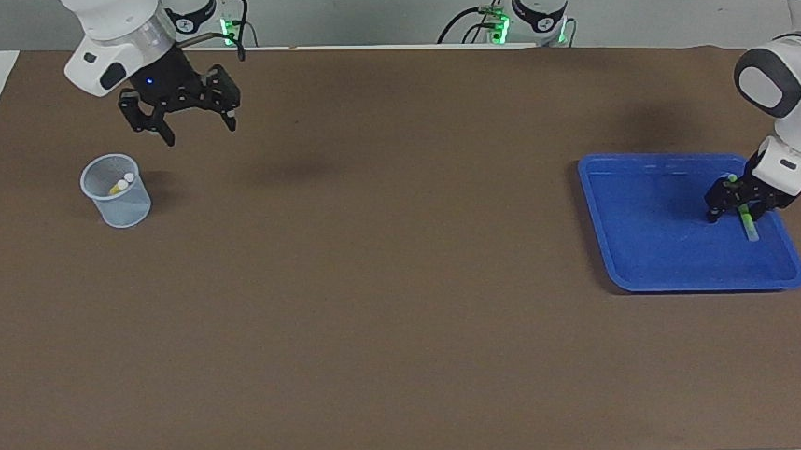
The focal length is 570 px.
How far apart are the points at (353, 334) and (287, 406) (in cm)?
14.0
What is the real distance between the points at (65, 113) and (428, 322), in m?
0.802
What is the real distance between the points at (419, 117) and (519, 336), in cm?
45.6
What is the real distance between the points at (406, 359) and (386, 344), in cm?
3.8
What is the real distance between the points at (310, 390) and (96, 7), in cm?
58.5
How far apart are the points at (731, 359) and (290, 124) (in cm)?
83.3
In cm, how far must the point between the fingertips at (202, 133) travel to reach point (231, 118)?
5.8
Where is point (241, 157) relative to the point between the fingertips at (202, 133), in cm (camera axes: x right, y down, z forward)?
0.1, 3.4, 24.8
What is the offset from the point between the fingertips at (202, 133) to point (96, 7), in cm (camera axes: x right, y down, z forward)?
-4.2, -12.0, -23.0
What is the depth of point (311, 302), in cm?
91.1
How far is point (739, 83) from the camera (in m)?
0.866
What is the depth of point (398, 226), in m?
0.993
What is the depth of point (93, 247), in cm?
95.9
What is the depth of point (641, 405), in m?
0.826
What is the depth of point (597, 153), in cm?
106.1
